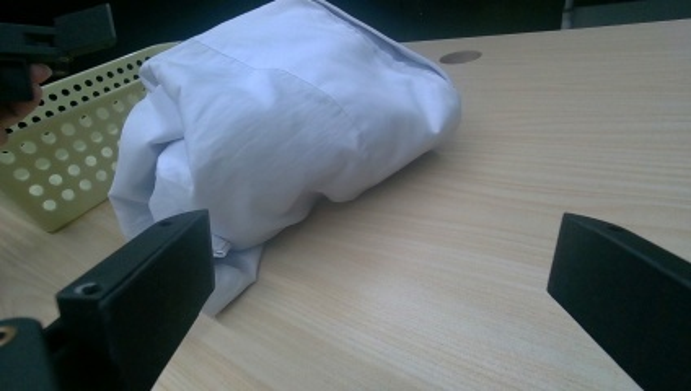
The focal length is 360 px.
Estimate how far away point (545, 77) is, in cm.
31.5
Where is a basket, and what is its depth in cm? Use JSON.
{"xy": [56, 147], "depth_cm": 28.6}
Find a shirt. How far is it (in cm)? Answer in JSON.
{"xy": [286, 123], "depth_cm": 17.9}
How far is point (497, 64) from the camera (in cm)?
36.8
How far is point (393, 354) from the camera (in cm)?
14.4
